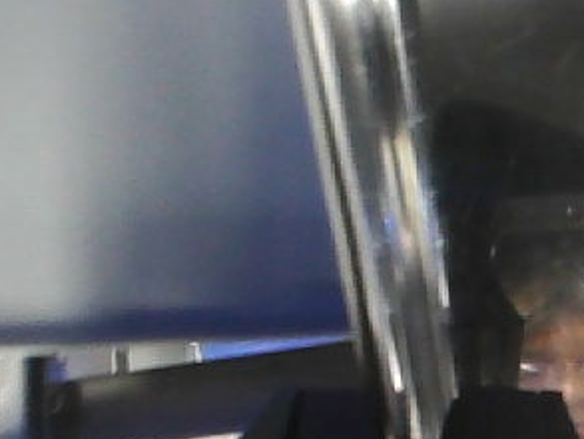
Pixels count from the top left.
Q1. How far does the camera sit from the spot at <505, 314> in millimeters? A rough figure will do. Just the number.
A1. 139

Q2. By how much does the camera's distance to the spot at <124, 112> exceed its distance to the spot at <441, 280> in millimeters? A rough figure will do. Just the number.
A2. 118

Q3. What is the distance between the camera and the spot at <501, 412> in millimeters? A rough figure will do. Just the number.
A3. 101

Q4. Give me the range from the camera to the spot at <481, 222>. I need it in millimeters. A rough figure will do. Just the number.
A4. 137

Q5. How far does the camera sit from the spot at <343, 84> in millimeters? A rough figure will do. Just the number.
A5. 134

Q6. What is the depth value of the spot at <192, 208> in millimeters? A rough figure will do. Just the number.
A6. 249

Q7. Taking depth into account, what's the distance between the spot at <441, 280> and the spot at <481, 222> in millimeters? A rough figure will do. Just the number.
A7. 10

